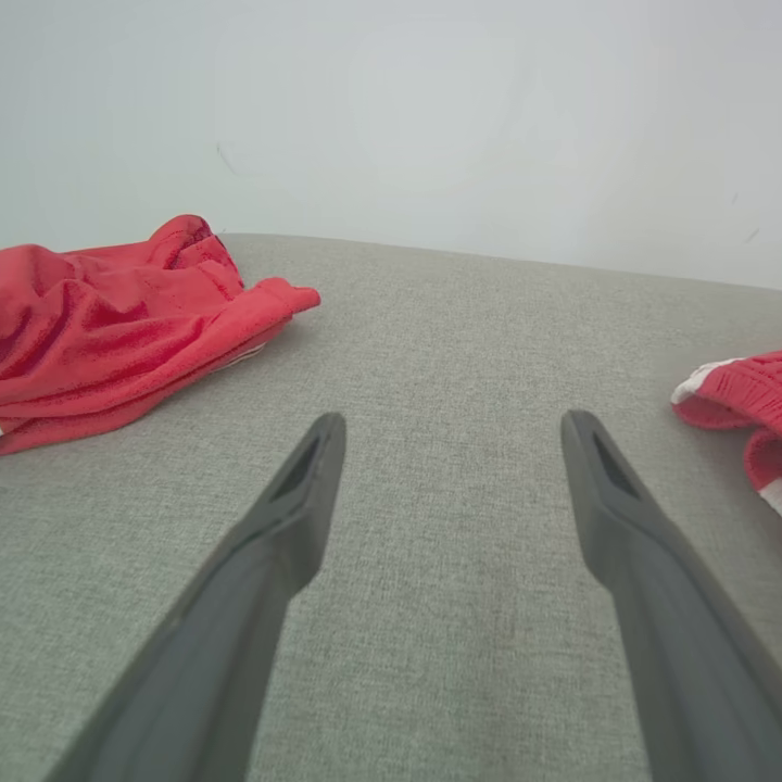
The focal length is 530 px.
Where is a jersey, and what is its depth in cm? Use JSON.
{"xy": [33, 326], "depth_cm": 20.8}
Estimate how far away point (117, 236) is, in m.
0.640
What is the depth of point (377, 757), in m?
0.147
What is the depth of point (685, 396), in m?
0.247
